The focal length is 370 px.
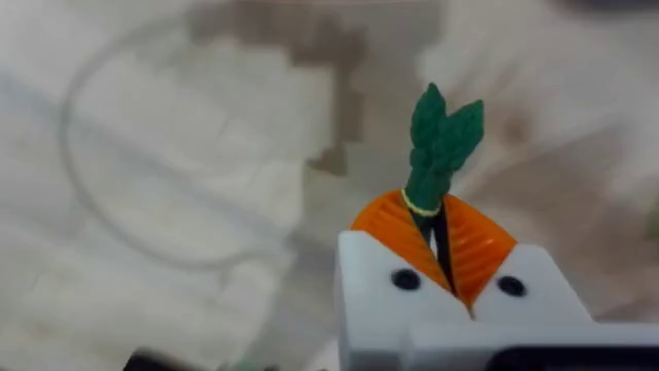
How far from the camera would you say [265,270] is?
11.08 inches
